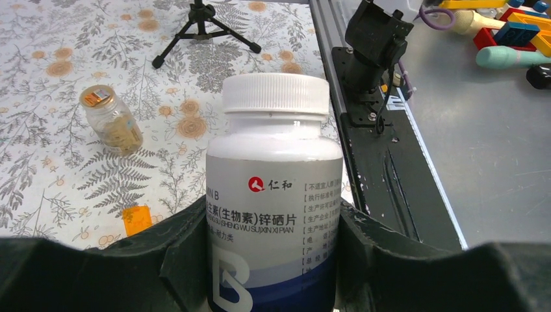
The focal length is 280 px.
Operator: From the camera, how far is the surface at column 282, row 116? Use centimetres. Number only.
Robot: 8.6
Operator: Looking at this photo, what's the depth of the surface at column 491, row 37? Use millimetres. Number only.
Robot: 595
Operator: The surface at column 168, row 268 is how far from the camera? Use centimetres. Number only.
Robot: 7.0
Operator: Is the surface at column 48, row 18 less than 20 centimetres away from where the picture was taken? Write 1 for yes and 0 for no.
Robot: 0
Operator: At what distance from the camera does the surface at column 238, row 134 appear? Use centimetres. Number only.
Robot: 8.8
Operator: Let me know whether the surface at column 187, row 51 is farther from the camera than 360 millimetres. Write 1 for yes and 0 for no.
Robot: 1
